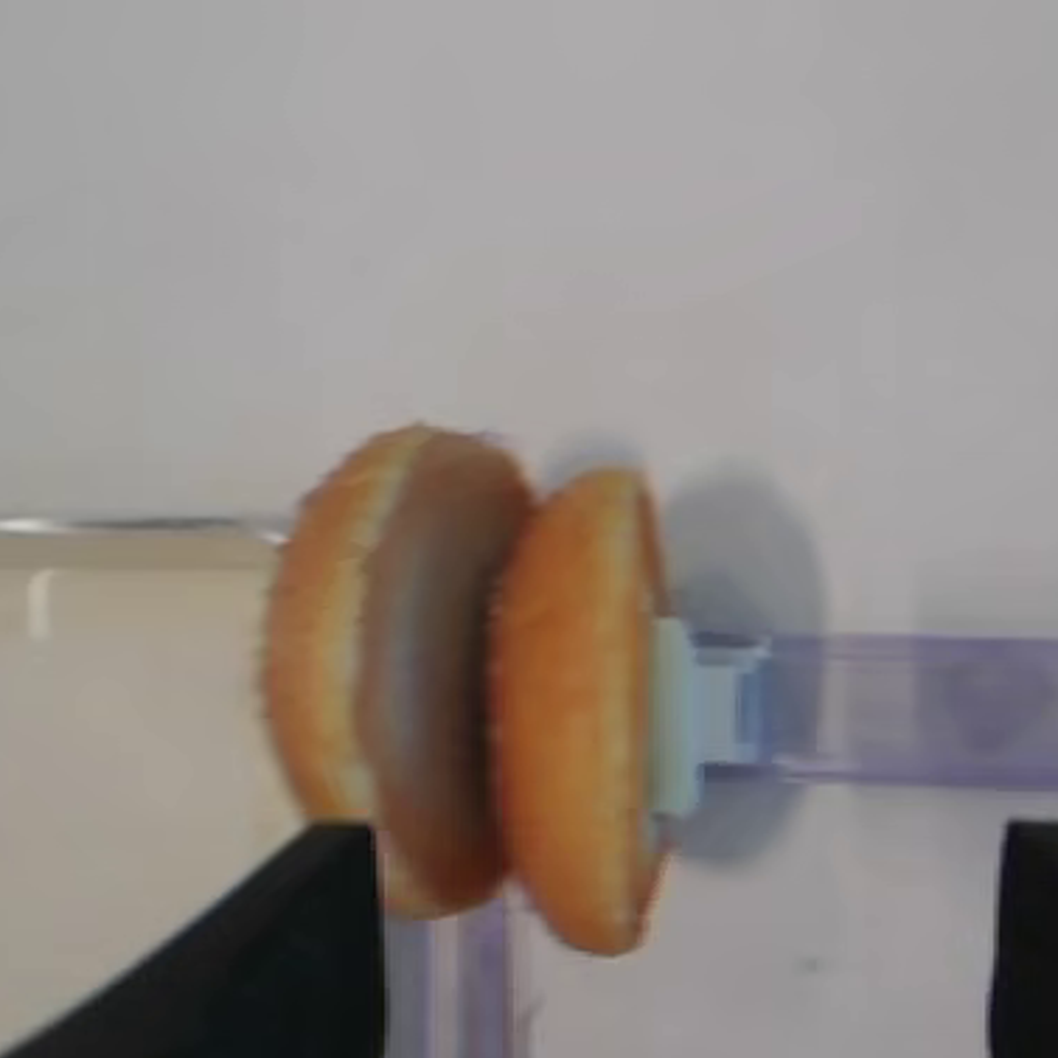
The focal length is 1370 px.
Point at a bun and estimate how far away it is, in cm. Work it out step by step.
Location: (579, 601)
Endpoints: (576, 481), (576, 947)
Span in the image = 947 - 481 = 466 px
Physical span ≈ 8.3 cm
Depth = focal length × physical span / span in the image = 1370 × 8.3 / 466 = 24.4 cm
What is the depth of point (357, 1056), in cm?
11.4
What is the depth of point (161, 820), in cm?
33.8
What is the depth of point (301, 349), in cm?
33.3
